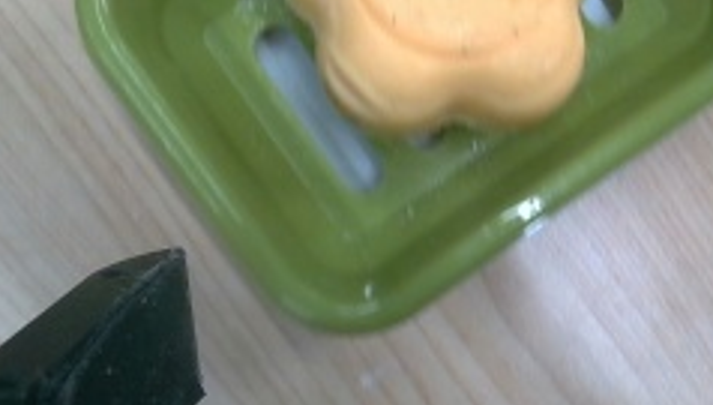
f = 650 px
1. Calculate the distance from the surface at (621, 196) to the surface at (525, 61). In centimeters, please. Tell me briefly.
Estimated: 6.5 centimeters.
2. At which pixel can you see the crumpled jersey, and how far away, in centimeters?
No crumpled jersey in view, so I can't say.
